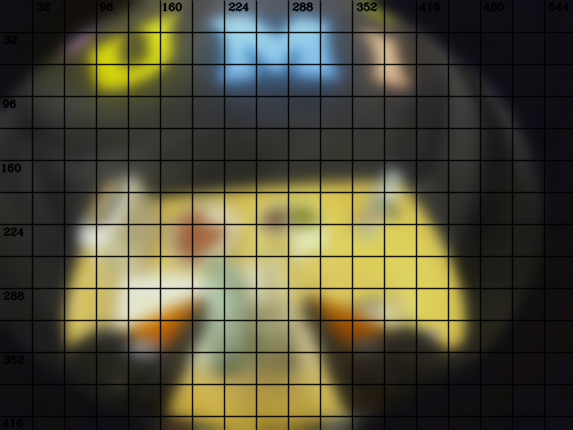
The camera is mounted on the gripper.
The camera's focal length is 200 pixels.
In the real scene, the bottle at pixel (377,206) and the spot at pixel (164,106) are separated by 61.1 centimeters, point to point.
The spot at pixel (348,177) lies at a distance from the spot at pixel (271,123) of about 37.0 centimeters.
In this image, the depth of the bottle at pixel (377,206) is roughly 37.4 centimeters.
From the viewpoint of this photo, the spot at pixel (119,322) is 24.1 centimeters away.
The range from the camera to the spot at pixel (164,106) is 38.1 centimeters.
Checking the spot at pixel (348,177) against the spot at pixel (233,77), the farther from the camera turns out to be the spot at pixel (348,177).
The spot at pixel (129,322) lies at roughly 24.9 centimeters from the camera.
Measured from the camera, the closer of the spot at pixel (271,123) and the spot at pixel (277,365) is the spot at pixel (277,365).
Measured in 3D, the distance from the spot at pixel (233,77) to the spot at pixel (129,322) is 72.8 centimeters.
